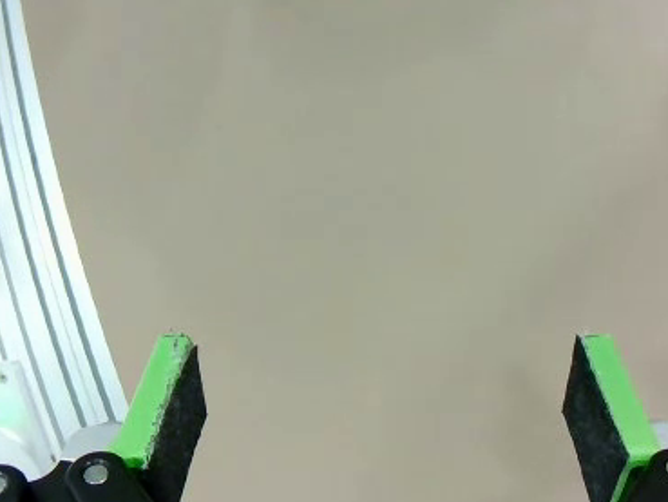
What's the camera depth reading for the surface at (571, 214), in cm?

43.0 centimeters

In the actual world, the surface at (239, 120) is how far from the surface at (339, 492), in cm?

25.8 centimeters

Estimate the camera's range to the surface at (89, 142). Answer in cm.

44.2 centimeters

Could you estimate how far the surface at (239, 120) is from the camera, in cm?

44.0 centimeters

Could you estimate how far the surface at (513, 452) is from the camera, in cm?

42.2 centimeters

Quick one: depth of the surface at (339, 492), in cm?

42.4 centimeters

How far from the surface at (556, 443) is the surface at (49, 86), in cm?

43.8 centimeters

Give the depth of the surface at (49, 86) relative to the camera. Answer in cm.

44.6 centimeters

